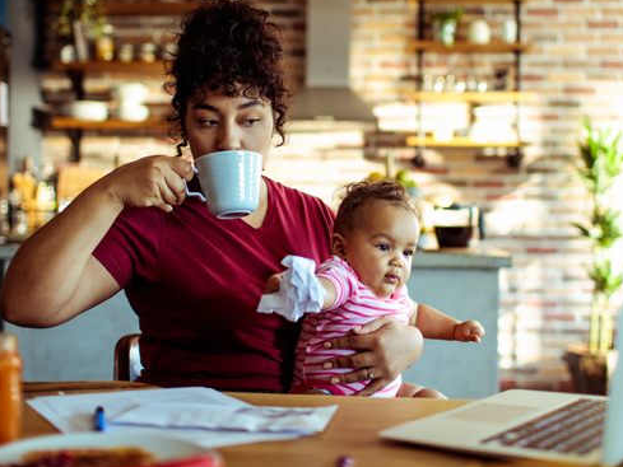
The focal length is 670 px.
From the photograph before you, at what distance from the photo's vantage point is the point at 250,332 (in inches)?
52.7

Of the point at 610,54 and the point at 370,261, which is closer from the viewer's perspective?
the point at 370,261

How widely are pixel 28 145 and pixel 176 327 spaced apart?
3.76 m

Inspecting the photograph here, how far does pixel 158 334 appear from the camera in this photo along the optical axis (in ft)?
4.51

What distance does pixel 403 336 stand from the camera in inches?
48.4

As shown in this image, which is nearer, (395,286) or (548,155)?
(395,286)

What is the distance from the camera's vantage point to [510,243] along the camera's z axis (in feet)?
14.9

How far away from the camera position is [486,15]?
4546mm

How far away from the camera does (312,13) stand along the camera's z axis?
14.6 ft

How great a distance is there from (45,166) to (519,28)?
11.3 feet

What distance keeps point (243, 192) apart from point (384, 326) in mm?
356

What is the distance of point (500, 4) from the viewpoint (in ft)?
14.8

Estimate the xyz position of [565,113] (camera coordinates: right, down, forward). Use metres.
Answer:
(1.75, -0.82, 4.51)

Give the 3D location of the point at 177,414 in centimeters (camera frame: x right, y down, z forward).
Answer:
(-16, 22, 83)

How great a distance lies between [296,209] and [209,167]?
396mm

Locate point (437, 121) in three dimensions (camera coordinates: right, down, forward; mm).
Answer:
(880, -782, 4605)

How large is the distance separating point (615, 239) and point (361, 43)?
212 cm

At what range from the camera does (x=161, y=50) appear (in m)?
4.68

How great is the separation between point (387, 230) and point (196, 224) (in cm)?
40

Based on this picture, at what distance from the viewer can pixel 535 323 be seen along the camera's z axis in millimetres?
4503
